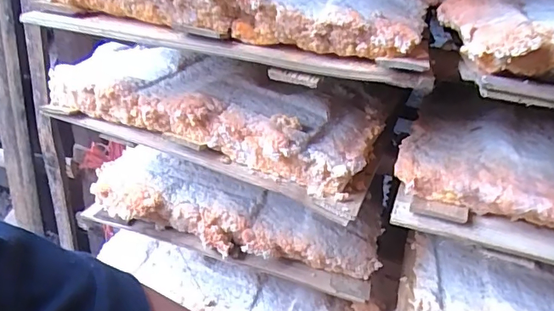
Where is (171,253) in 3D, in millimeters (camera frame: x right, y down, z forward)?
(-92, 86, 413)

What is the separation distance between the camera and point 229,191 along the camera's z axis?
0.360 meters

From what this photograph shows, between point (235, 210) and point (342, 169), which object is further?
point (235, 210)

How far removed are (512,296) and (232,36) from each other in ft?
0.777

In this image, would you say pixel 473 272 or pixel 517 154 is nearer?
pixel 517 154

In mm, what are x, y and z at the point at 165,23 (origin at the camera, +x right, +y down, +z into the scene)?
(-60, -71, 253)

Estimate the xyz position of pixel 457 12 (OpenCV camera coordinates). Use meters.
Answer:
(0.087, -0.069, 0.229)

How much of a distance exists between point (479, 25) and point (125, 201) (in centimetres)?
25.4

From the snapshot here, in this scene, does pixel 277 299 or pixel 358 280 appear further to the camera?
pixel 277 299

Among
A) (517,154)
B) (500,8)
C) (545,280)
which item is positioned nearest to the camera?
(500,8)

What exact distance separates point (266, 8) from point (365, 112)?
0.416ft

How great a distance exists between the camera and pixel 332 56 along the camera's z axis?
0.242 meters

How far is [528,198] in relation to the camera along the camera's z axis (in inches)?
9.58

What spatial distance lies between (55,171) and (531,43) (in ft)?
1.304

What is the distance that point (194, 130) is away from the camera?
285 millimetres

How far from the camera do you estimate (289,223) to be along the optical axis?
1.140ft

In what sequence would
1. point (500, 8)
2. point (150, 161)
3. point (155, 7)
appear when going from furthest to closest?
point (150, 161), point (155, 7), point (500, 8)

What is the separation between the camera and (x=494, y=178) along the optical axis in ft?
0.841

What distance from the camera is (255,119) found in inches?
10.93

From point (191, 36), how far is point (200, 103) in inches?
1.91

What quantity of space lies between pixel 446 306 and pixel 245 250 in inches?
5.38

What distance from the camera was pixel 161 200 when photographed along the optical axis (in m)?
0.339

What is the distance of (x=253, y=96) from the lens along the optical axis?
0.305 meters
